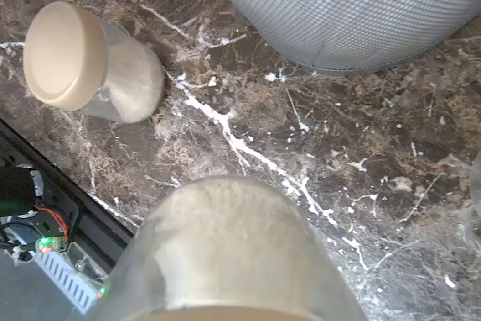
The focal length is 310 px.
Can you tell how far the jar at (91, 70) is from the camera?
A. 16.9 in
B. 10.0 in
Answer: B
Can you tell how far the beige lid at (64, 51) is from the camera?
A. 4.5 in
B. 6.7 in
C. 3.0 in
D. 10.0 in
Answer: D
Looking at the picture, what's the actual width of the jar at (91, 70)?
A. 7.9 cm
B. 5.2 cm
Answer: A
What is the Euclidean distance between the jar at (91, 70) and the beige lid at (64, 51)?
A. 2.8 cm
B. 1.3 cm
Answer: A
